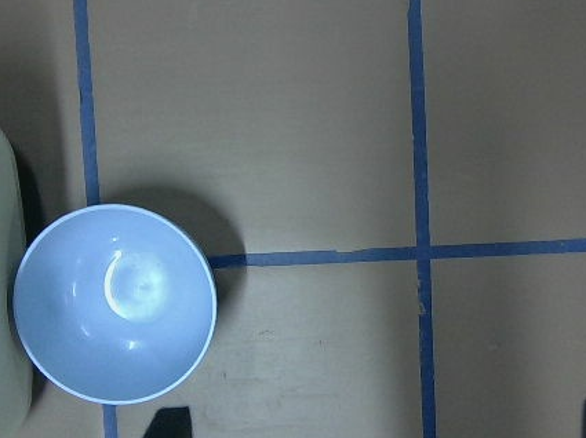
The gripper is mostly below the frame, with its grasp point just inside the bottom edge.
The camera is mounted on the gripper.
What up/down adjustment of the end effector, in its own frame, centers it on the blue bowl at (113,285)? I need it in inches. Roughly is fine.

down by 2 in

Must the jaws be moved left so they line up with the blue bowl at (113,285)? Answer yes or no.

yes

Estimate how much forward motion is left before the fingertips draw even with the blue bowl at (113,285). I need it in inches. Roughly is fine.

12 in

